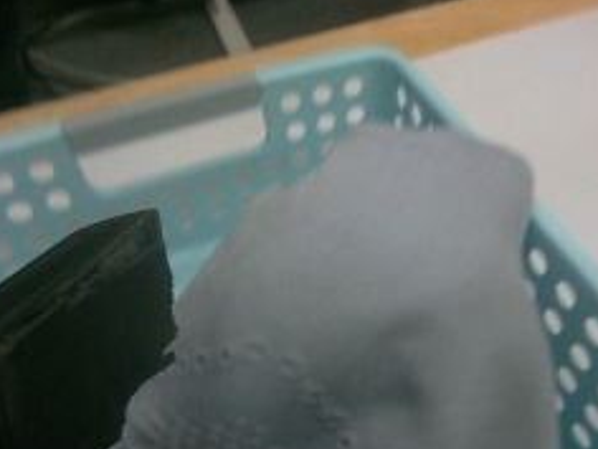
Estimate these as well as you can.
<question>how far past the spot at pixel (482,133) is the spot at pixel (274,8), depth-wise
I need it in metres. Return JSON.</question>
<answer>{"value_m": 1.398}</answer>
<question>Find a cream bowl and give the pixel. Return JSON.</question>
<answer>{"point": null}</answer>
